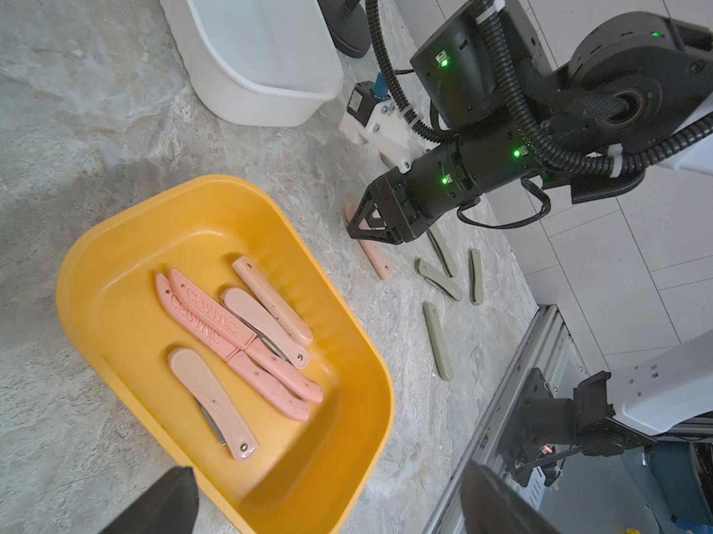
Query: I'd like to know the distance between the yellow storage box at [119, 227] and the white storage box at [262, 105].
Result: Between the yellow storage box at [119, 227] and the white storage box at [262, 105], the distance is 18 cm.
Query: I'd like to know the distance between point [523, 365] and point [464, 100].
Result: Between point [523, 365] and point [464, 100], the distance is 46 cm.
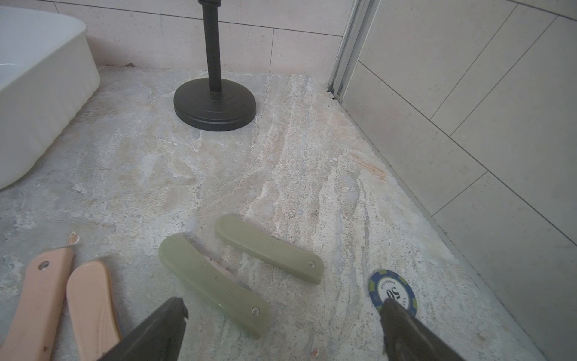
Query: I'd like to know the distance between the blue poker chip at [391, 290] and the folded grey-green knife at [215, 281].
Result: Between the blue poker chip at [391, 290] and the folded grey-green knife at [215, 281], the distance is 15 cm.
Query: I'd like to know the distance between point [388, 85] and point [84, 228].
Result: Between point [388, 85] and point [84, 228], the distance is 45 cm.
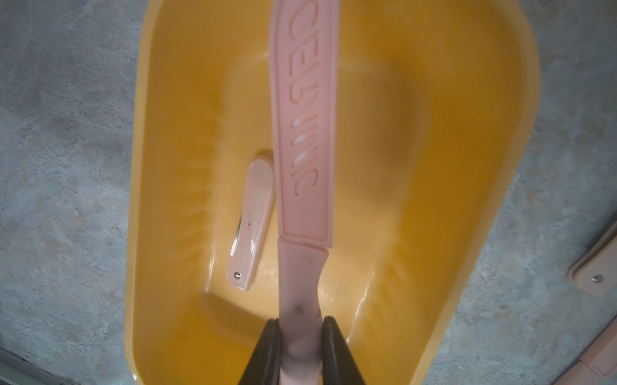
Query: I'd like to know the distance between the long pink knife at [304, 133] and point [161, 355].
Result: Between the long pink knife at [304, 133] and point [161, 355], the distance is 20 cm.
Query: I'd like to know the distance between point [187, 18] and point [518, 101].
Result: Between point [187, 18] and point [518, 101], the distance is 15 cm.
